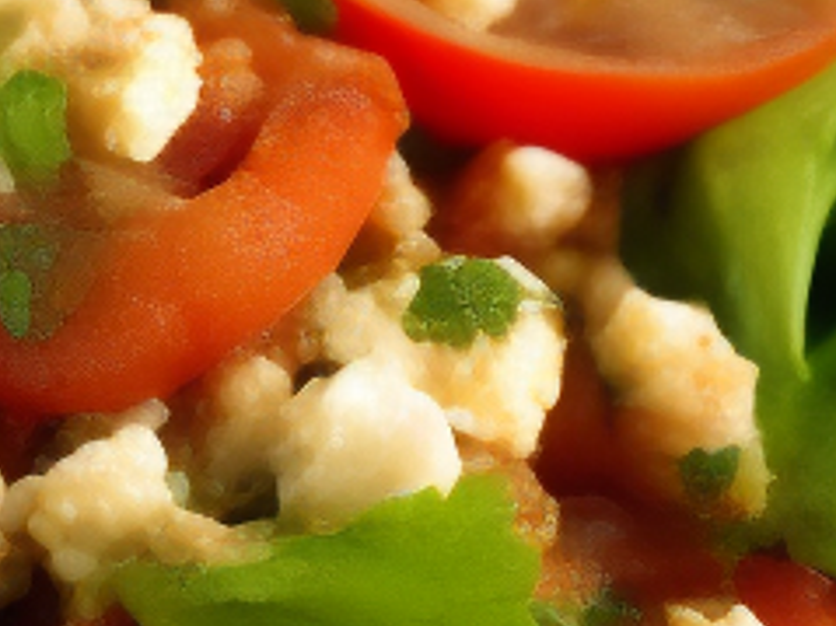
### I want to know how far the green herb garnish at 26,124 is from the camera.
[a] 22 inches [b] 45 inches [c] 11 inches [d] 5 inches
c

